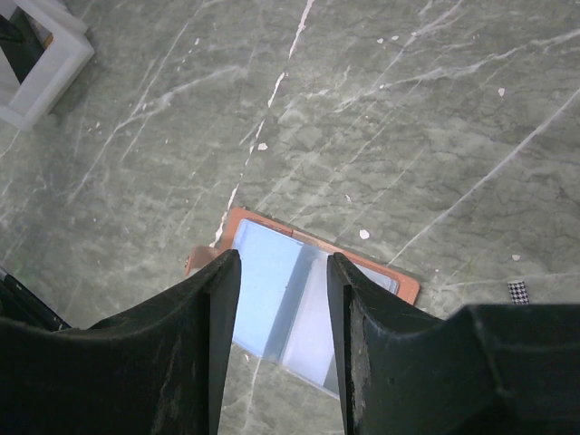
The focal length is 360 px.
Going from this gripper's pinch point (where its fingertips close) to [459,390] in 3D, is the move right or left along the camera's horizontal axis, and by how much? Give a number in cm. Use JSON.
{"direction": "right", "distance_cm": 2.2}

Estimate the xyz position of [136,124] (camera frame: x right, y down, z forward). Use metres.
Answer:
(-0.162, -0.091, 0.357)

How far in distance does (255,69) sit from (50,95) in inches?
9.45

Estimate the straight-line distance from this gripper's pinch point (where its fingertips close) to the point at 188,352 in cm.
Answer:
6.9

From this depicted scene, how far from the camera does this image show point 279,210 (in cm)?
29.0

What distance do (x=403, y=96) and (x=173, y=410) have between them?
0.243 metres

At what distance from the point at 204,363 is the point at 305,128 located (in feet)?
0.712

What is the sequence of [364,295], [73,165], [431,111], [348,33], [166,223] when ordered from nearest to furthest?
[364,295] < [431,111] < [348,33] < [166,223] < [73,165]

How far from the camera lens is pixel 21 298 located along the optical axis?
16.22 inches

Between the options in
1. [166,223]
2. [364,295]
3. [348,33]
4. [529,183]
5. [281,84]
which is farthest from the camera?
[166,223]

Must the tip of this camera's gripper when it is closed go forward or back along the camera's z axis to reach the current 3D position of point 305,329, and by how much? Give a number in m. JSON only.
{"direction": "forward", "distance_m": 0.115}

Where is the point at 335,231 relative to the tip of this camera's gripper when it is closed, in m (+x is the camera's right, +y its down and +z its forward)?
(0.033, -0.004, 0.121)

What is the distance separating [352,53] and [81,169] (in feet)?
1.015

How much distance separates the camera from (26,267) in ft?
1.362

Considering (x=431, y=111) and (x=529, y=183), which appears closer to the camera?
(x=529, y=183)

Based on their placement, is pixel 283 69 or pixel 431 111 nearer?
pixel 431 111

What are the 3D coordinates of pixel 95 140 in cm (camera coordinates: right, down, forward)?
(-21.6, -8.0, 37.9)

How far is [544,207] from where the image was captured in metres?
0.219

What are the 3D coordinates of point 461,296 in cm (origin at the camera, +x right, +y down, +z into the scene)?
(10.9, 5.4, 23.4)

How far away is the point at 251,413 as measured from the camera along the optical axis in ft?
0.949

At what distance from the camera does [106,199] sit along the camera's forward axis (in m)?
0.368

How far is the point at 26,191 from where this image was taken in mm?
422

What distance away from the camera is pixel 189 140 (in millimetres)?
329

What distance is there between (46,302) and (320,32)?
1.328ft

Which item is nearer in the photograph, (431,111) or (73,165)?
(431,111)

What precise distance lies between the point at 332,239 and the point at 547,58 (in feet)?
0.601

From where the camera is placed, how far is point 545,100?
22.2cm
